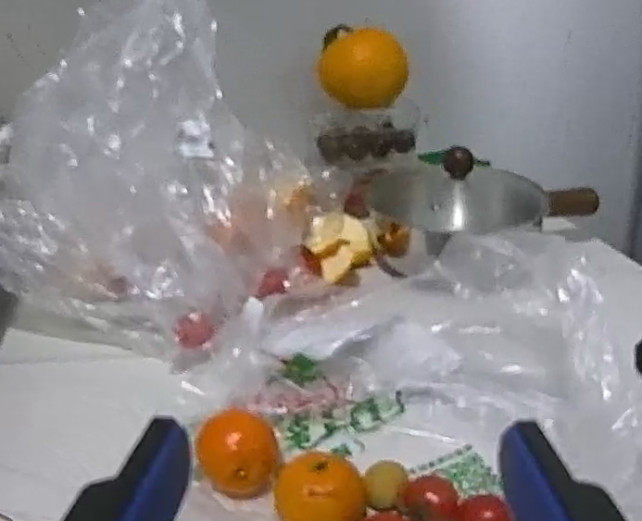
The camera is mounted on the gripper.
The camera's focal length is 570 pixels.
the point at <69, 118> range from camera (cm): 34.6
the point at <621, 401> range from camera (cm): 26.9
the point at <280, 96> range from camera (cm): 68.2
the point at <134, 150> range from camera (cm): 38.2
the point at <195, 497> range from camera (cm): 27.8
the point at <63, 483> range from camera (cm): 29.8
